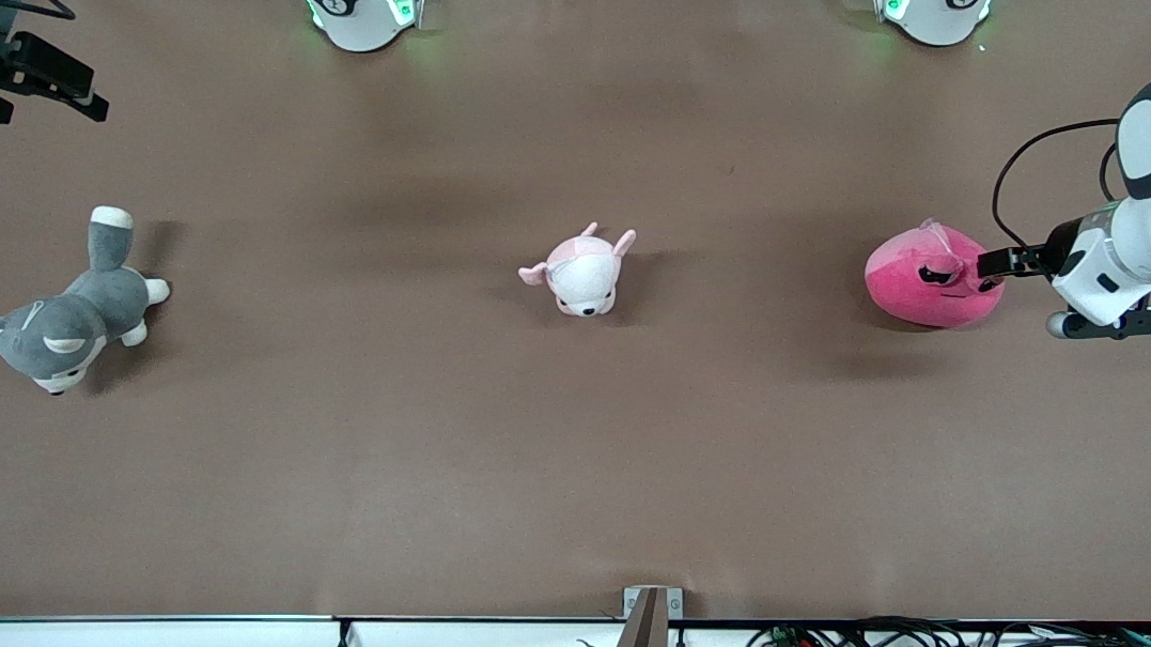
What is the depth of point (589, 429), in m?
1.049
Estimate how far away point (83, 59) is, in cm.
129.6
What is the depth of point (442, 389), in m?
1.078
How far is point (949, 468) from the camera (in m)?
1.014
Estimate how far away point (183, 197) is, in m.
1.197
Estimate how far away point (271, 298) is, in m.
1.132
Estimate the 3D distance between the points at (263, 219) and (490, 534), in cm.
64.7
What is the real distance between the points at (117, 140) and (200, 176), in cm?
17.6
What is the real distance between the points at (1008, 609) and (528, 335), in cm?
77.7
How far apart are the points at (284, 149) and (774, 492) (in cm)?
99.1
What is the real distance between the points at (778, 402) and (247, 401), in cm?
80.5
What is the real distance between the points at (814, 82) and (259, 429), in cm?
107.0
